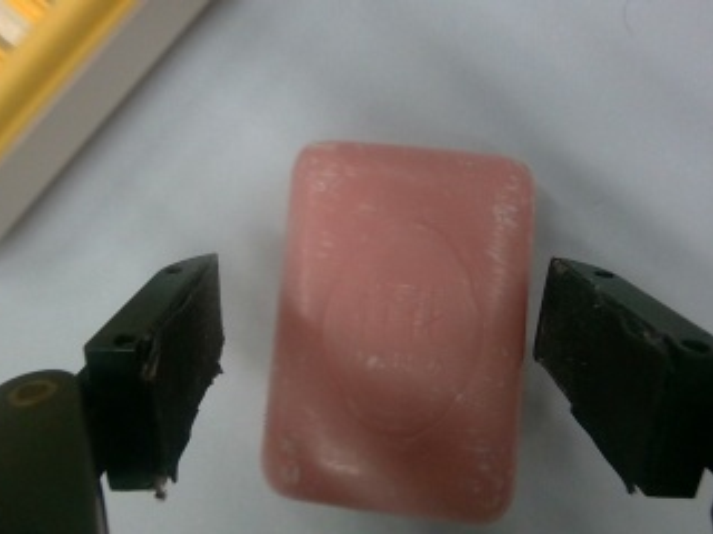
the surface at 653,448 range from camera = 7cm
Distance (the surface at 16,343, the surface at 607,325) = 14cm
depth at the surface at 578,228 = 13cm
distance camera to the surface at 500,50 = 13cm
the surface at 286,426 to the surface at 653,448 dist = 5cm
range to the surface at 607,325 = 8cm
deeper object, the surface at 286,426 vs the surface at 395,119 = The surface at 395,119
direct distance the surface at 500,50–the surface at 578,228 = 5cm
